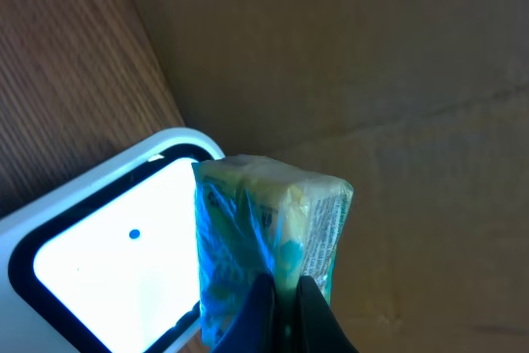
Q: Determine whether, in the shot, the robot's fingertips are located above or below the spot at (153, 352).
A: Above
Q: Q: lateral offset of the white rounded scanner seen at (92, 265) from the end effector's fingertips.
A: Left 7.8 cm
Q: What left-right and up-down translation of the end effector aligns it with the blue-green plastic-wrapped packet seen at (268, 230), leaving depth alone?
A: Left 0.7 cm, up 2.2 cm
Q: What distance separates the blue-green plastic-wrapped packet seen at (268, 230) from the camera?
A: 8.6 cm
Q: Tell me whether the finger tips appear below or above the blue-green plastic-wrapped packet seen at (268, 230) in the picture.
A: Below
